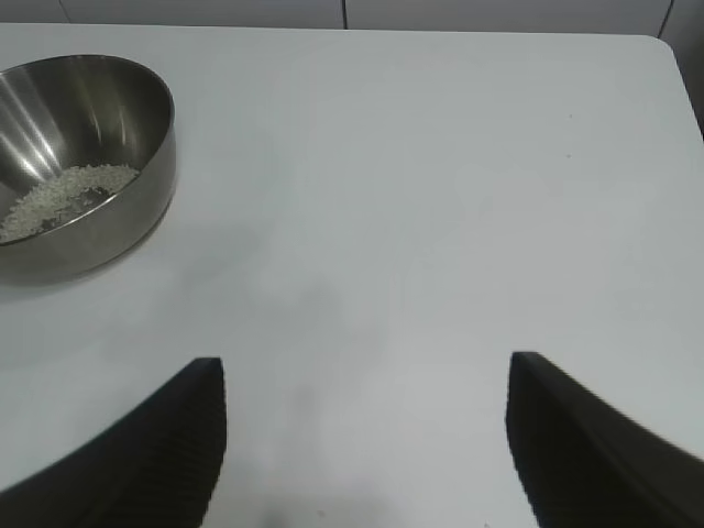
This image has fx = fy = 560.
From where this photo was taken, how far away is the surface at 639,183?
About 41.3 centimeters.
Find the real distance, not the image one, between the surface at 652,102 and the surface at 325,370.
I get 36.8 centimeters.
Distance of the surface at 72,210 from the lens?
The depth is 40.1 centimeters.
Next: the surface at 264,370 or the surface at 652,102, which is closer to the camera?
I'd say the surface at 264,370.
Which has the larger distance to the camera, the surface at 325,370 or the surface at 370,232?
The surface at 370,232 sits farther back.
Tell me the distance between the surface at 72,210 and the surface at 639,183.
It comes to 40.7 centimeters.
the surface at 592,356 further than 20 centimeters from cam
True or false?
True
